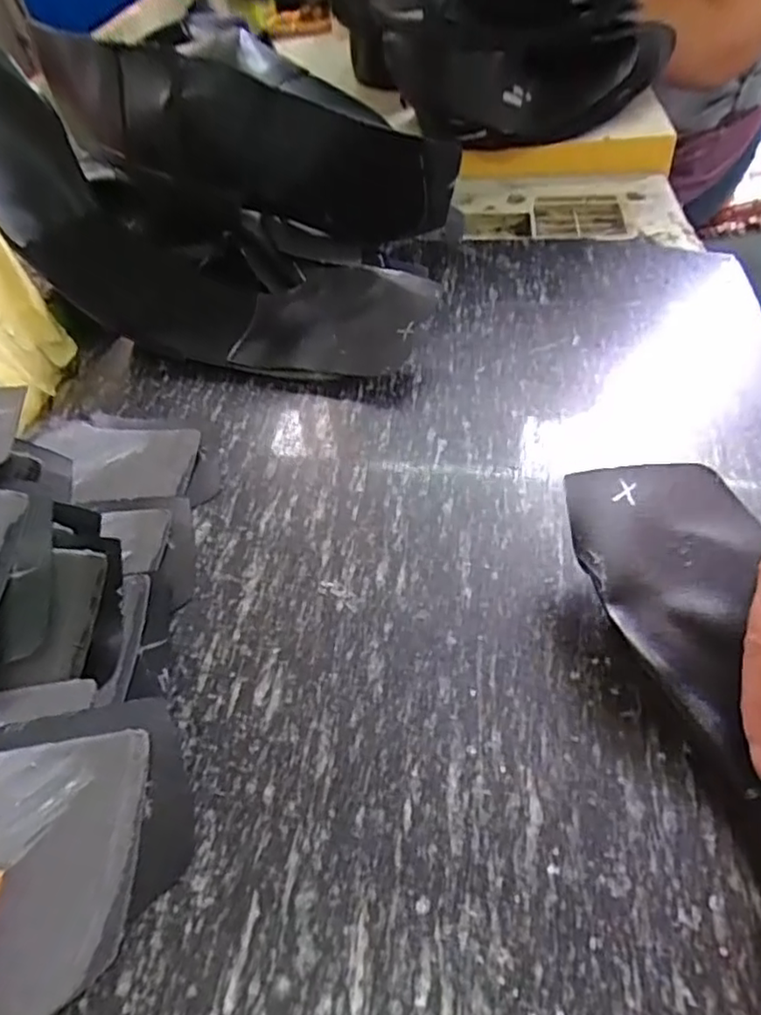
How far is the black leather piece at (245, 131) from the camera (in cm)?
39.0
